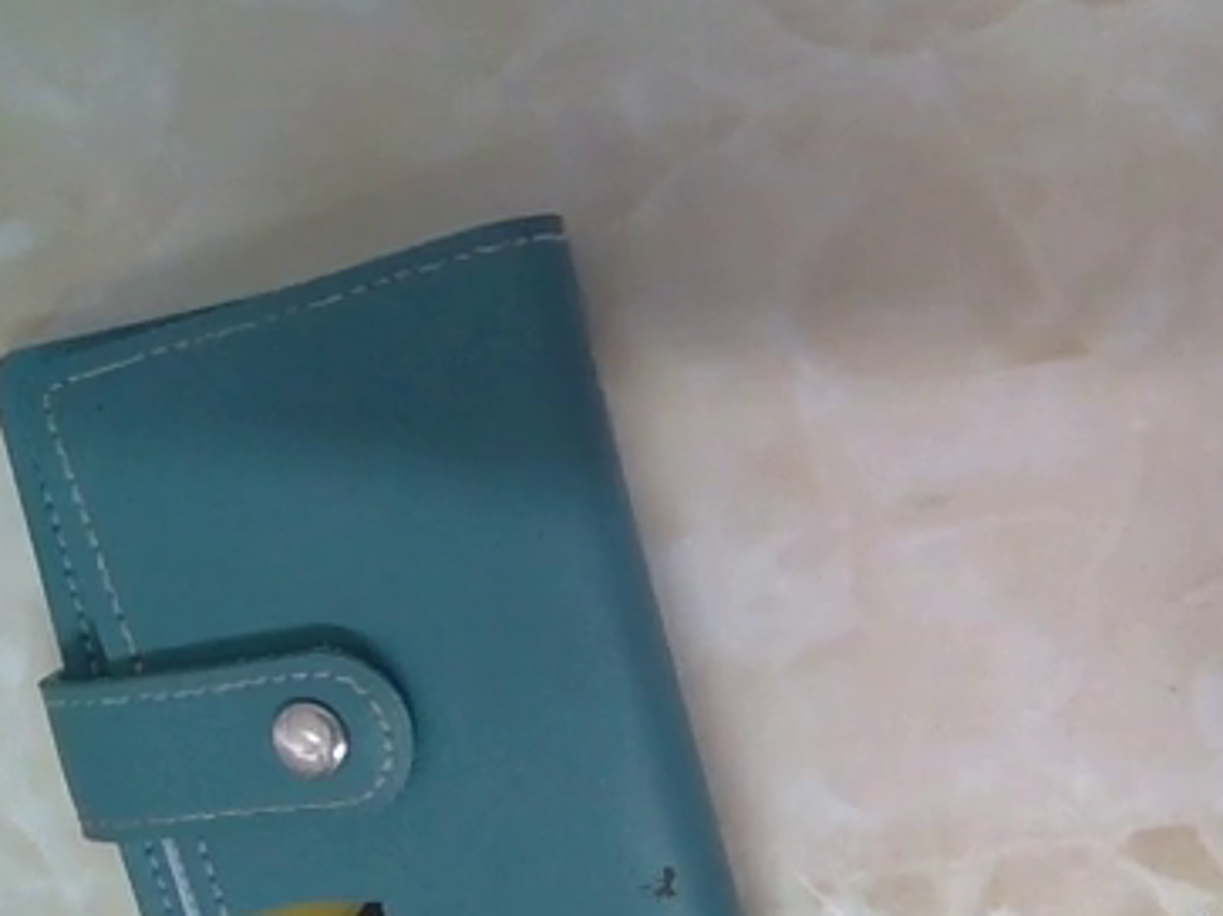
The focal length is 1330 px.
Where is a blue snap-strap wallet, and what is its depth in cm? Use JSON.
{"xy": [368, 655], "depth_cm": 16.2}
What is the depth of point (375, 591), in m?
0.16
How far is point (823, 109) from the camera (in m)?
0.17
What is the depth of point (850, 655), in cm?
17.6
